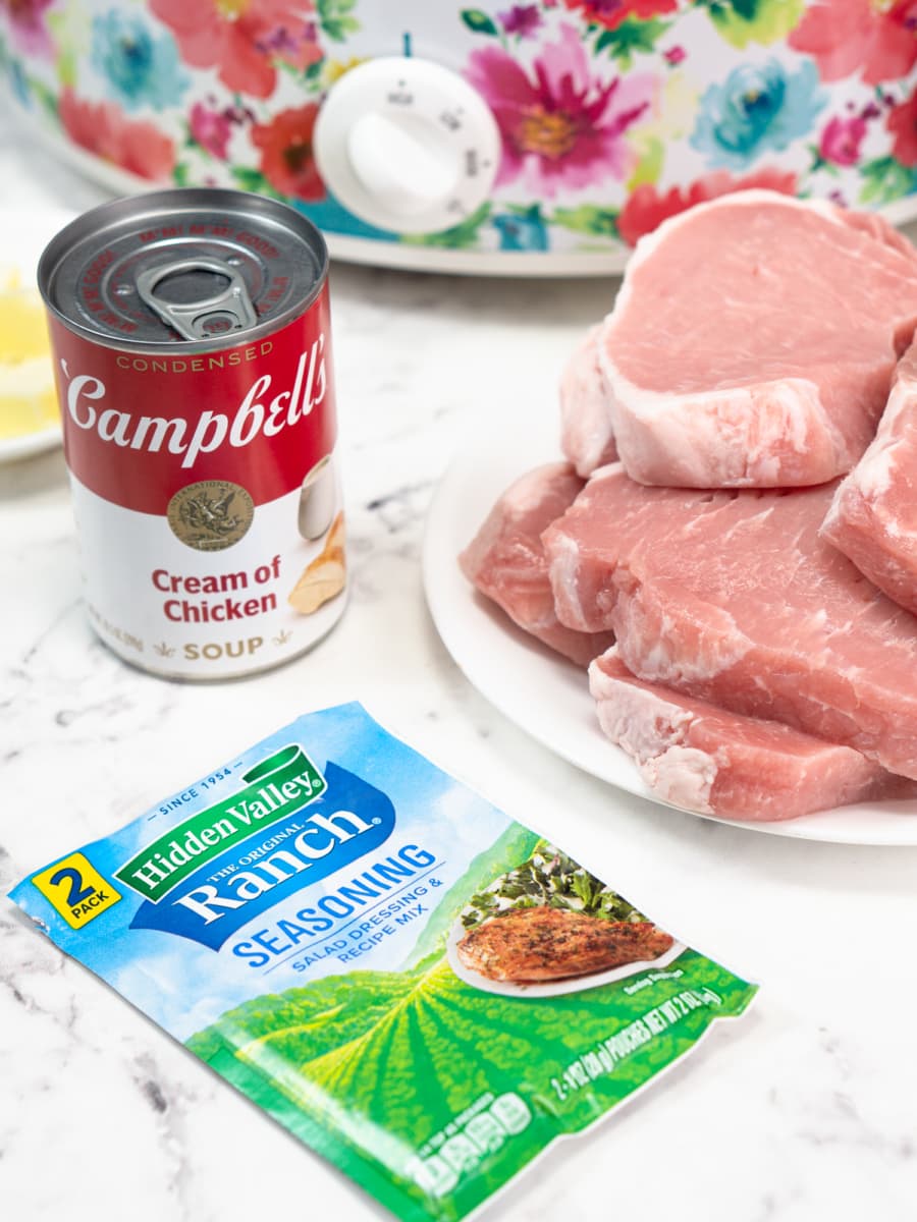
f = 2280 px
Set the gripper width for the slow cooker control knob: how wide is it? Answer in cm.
5.3
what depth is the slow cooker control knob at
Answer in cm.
65.5
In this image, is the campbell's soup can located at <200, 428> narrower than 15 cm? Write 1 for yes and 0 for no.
1
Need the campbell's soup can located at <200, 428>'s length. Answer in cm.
11.8
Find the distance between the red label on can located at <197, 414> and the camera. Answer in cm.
52.7
